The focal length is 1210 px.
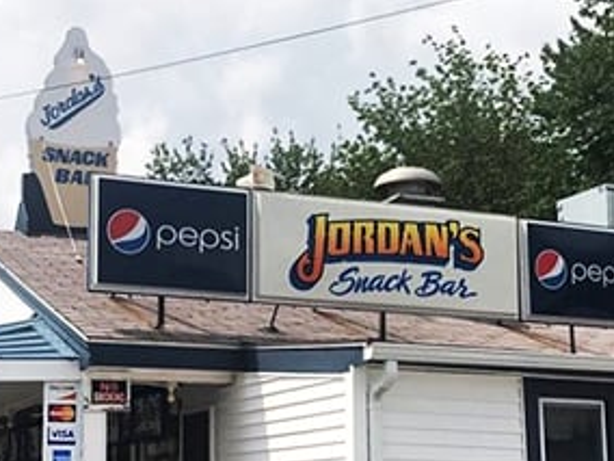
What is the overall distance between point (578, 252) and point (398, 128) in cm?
2645

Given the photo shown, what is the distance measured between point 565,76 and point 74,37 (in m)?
17.9

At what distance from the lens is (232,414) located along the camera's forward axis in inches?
397

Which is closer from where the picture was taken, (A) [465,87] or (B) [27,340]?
(B) [27,340]

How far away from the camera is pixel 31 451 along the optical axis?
1355 centimetres

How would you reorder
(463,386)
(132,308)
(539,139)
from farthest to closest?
1. (539,139)
2. (132,308)
3. (463,386)

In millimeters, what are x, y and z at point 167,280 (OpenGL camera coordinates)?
(-1154, -411, -9977)

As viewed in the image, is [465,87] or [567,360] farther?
[465,87]

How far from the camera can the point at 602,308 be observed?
447 inches

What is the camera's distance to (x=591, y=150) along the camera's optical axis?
30.2 metres

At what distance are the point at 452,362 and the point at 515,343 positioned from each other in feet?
9.91

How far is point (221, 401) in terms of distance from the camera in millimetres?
10267

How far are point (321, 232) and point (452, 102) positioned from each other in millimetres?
27720

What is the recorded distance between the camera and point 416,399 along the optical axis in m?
8.67

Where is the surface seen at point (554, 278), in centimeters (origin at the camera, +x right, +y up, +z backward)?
(223, -44, -1115)

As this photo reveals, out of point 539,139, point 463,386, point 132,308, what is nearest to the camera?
point 463,386

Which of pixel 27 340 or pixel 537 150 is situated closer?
pixel 27 340

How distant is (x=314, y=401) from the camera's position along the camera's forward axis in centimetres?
893

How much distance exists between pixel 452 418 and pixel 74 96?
8208mm

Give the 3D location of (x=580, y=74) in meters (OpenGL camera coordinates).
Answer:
(6.53, 3.69, -30.11)

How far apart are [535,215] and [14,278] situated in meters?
21.7

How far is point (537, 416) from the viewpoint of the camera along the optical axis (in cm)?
913

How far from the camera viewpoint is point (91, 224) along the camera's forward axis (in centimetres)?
976
